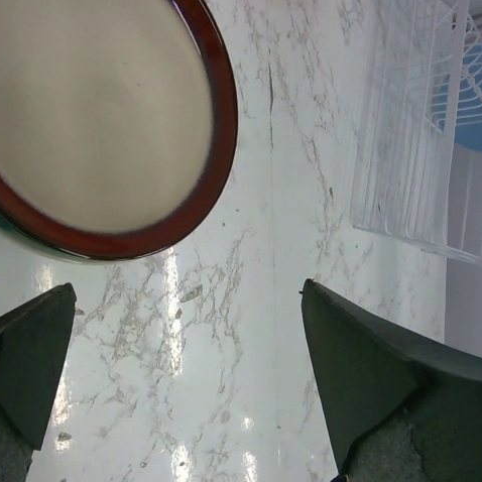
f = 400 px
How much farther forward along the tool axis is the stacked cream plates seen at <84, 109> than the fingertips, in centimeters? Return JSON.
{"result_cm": 13.4}

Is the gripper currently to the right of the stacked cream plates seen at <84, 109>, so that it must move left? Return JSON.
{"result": true}

